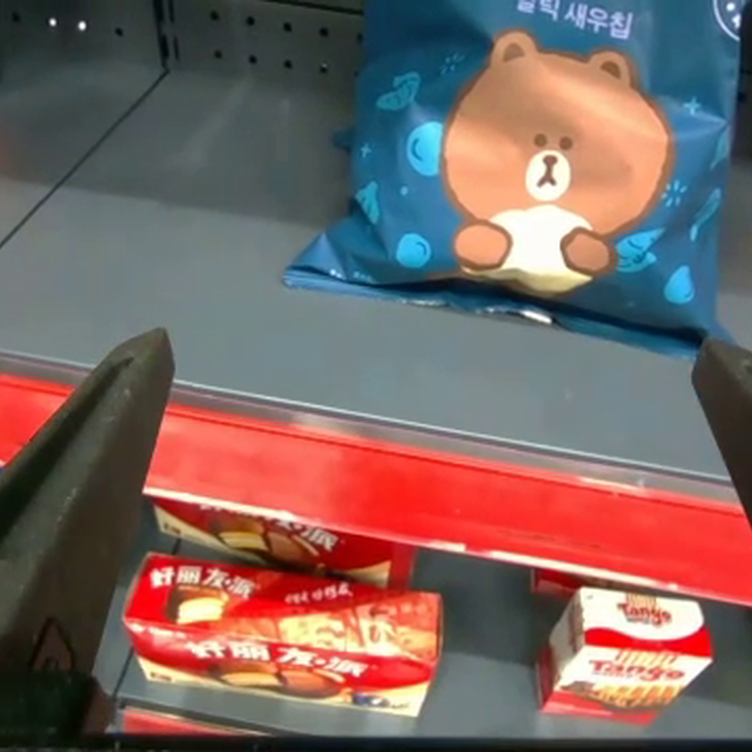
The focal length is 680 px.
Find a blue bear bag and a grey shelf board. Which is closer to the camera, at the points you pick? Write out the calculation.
Blue bear bag: pixel (539, 138), depth ≈ 25.1 cm
Grey shelf board: pixel (172, 228), depth ≈ 34.5 cm
Compare the depths: 25.1 < 34.5
Answer: blue bear bag
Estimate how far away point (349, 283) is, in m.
0.313
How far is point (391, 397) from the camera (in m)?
0.271
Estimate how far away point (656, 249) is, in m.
0.261
